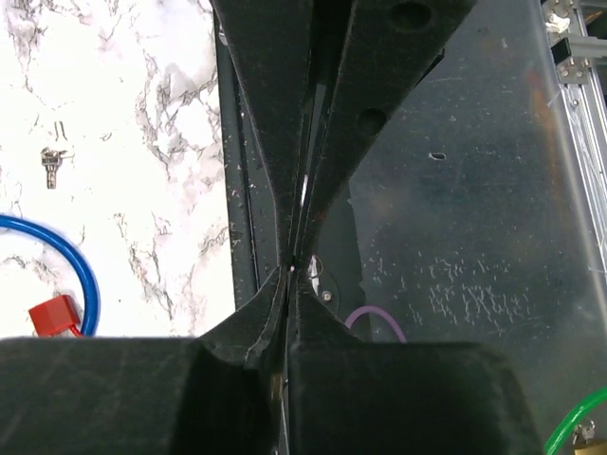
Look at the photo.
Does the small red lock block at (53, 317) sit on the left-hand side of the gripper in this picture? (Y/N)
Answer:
Y
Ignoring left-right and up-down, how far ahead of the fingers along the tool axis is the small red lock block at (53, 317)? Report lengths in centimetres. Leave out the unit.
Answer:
7.7
